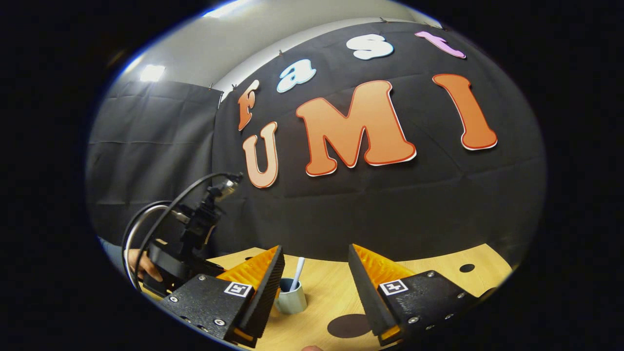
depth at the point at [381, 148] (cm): 42.5
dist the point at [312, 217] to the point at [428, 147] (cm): 49.4
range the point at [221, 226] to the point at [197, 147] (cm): 70.4
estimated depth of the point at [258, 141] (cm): 77.3
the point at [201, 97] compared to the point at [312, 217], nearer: point at [312, 217]
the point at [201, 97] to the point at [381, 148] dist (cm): 148.2
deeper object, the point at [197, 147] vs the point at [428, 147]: point at [197, 147]
